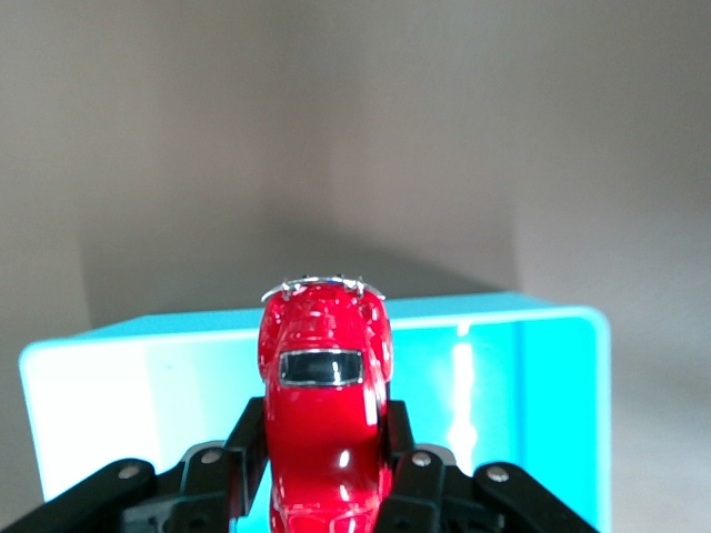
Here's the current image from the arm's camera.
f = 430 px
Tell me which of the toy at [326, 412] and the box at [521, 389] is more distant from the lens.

I'd go with the box.

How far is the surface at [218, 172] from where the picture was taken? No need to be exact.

It's roughly 0.32 m from the lens.

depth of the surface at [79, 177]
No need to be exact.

That's 0.32 m.

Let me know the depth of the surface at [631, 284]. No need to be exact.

I'd estimate 0.31 m.

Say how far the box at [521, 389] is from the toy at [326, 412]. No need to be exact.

Straight line: 0.24 m.

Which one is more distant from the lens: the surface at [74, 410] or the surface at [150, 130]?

My answer is the surface at [150, 130].

